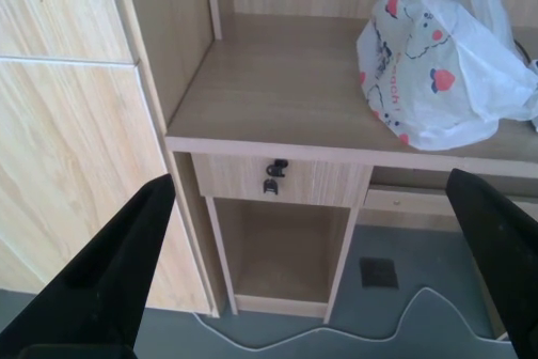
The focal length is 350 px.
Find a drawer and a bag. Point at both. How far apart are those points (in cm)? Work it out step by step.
Drawer: at (320, 183), depth: about 57.6 cm
Bag: at (448, 80), depth: about 41.0 cm
Difference in the image plane: about 17.2 cm
Depth difference = 57.6 - 41.0 = 16.6 cm
Straight-line distance = sqrt(difference in the image plane^2 + depth difference^2) = sqrt(17.2^2 + 16.6^2) = 23.9 cm
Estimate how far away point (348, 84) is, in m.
0.61
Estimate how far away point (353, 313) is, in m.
1.03
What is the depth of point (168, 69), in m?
0.52
